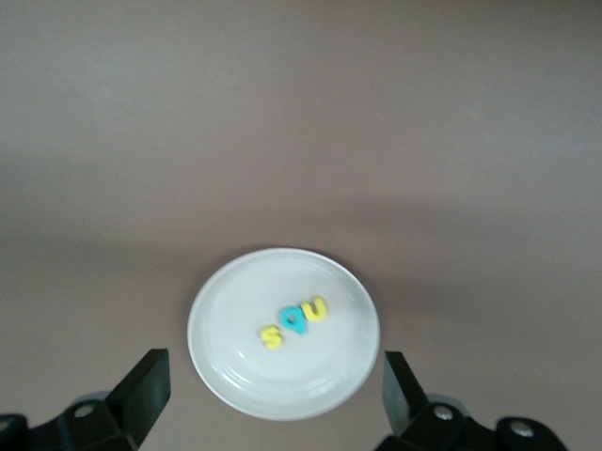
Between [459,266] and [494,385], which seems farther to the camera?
[494,385]

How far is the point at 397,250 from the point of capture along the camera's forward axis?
0.386 m

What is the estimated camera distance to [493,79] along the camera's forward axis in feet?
1.141

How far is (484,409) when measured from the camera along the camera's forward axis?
1.424 ft

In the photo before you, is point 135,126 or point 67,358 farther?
point 67,358

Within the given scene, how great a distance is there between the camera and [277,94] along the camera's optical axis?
1.138 feet

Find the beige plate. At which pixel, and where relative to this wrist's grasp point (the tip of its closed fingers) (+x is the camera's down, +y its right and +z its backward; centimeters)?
[324,367], offset (10.0, 3.5, -24.8)

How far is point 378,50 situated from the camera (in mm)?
340

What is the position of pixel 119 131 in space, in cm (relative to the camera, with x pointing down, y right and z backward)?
(-9.3, -17.8, -35.1)

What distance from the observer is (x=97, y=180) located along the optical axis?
0.362 m

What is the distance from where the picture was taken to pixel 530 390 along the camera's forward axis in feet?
1.409

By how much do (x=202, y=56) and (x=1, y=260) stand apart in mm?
299

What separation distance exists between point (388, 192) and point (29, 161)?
1.175 feet

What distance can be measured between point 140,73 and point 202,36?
68mm

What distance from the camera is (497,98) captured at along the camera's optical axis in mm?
352

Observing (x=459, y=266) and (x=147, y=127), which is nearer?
(x=147, y=127)

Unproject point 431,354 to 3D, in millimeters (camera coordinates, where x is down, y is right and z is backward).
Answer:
(147, 147, -415)

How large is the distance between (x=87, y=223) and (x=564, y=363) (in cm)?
55.5
